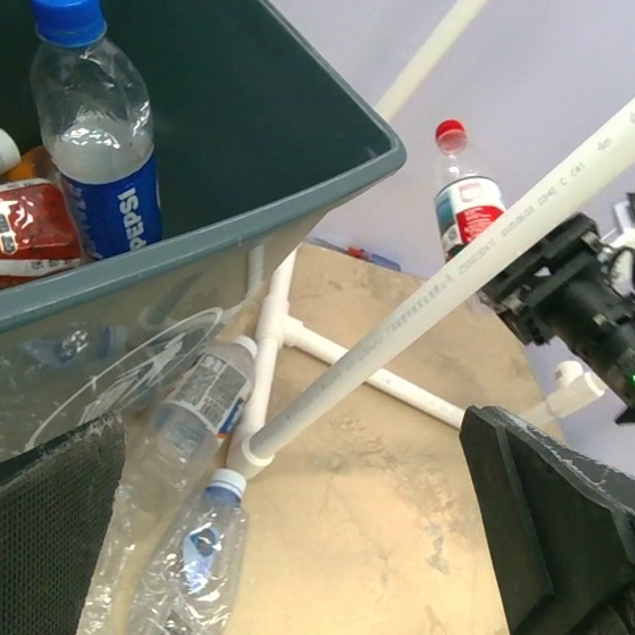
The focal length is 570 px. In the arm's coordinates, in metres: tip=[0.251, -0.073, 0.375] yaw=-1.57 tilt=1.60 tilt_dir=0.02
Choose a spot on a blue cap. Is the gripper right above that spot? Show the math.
Blue cap: pixel (76, 29)
Going straight down, the gripper lands: below the image
Error right in the image ≈ -0.110 m
Error up in the image ≈ 0.198 m
Image right, in the arm's axes = (cos(yaw), sin(yaw)) = (cos(-1.57), sin(-1.57)) = (0.001, -1.000)
Image up, in the arm's axes = (-sin(yaw), cos(yaw)) = (1.000, 0.001)
Move = error right · image right + error up · image up = -0.110 · (0.001, -1.000) + 0.198 · (1.000, 0.001) = (0.198, 0.110) m
New position = tip + move = (0.251, -0.073) + (0.198, 0.110) = (0.449, 0.037) m
Length of the move = √(0.198² + 0.110²) = 0.227 m
Lined up (within 0.02 m)? 0.227 ≥ 0.02, so no
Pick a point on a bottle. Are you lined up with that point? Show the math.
Bottle: pixel (86, 82)
Going straight down, the gripper lands: below the image
Error right in the image ≈ -0.099 m
Error up in the image ≈ 0.199 m
Image right, in the arm's axes = (cos(yaw), sin(yaw)) = (cos(-1.57), sin(-1.57)) = (0.001, -1.000)
Image up, in the arm's axes = (-sin(yaw), cos(yaw)) = (1.000, 0.001)
Move = error right · image right + error up · image up = -0.099 · (0.001, -1.000) + 0.199 · (1.000, 0.001) = (0.199, 0.099) m
New position = tip + move = (0.251, -0.073) + (0.199, 0.099) = (0.450, 0.026) m
Length of the move = √(0.199² + 0.099²) = 0.222 m
Lined up (within 0.02 m)? 0.222 ≥ 0.02, so no
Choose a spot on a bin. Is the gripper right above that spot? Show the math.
Bin: pixel (262, 95)
Going straight down, the gripper lands: below the image
Error right in the image ≈ -0.010 m
Error up in the image ≈ 0.281 m
Image right, in the arm's axes = (cos(yaw), sin(yaw)) = (cos(-1.57), sin(-1.57)) = (0.001, -1.000)
Image up, in the arm's axes = (-sin(yaw), cos(yaw)) = (1.000, 0.001)
Move = error right · image right + error up · image up = -0.010 · (0.001, -1.000) + 0.281 · (1.000, 0.001) = (0.281, 0.010) m
New position = tip + move = (0.251, -0.073) + (0.281, 0.010) = (0.532, -0.063) m
Length of the move = √(0.281² + 0.010²) = 0.281 m
Lined up (within 0.02 m)? 0.281 ≥ 0.02, so no
